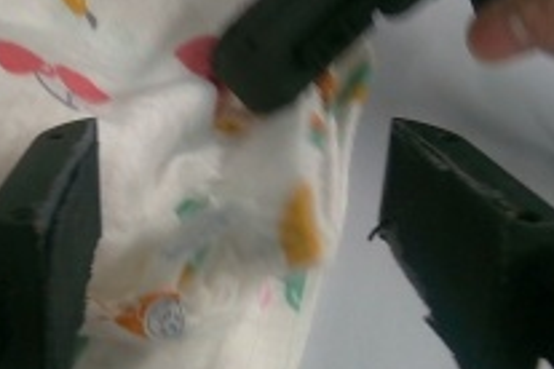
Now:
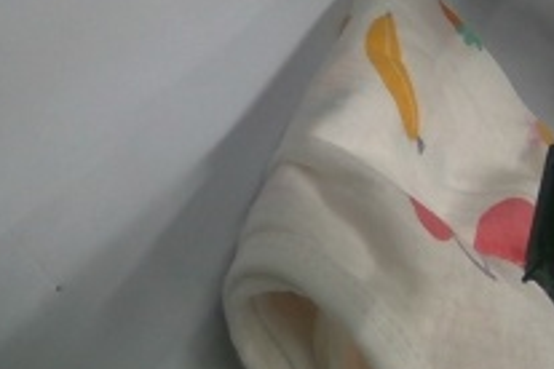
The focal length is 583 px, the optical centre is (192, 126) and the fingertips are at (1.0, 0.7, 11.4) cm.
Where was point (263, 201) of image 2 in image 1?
out of view
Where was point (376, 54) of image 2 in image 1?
out of view
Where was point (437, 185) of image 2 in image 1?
[122, 57]
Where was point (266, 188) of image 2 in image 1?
out of view
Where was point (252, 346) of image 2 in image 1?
out of view
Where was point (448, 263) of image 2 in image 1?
[14, 91]
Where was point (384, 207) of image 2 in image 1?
out of view
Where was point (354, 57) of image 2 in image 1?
out of view
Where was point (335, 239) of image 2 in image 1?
out of view
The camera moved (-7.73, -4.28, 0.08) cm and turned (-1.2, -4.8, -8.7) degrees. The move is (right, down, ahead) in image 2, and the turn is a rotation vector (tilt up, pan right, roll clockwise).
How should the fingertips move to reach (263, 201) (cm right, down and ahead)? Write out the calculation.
Match in image 1: out of view, so can't triangulate
Depth by eye ≈ 13.1 cm
Right of the camera = (x − centre x) × depth / focal length = (263 − 192) × 13.1 / 583 = 1.6 cm
Down from the camera = (y − centre y) × depth / focal length = (201 − 126) × 13.1 / 583 = 1.7 cm
Offset = (right, down, depth) − fingertips = (1.6, 1.7, 13.1) − (1.0, 0.7, 11.4) = (0.6, 1.0, 1.7) cm
Would closing now pinch that exact spot? maybe
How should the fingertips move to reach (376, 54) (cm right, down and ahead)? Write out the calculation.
Match in image 1: out of view, so can't triangulate
Depth by eye ≈ 17.0 cm
Right of the camera = (x − centre x) × depth / focal length = (376 − 192) × 17.0 / 583 = 5.4 cm
Down from the camera = (y − centre y) × depth / focal length = (54 − 126) × 17.0 / 583 = -2.1 cm
Offset = (right, down, depth) − fingertips = (5.4, -2.1, 17.0) − (1.0, 0.7, 11.4) = (4.4, -2.8, 5.6) cm
Would closing now pinch that exact spot? no
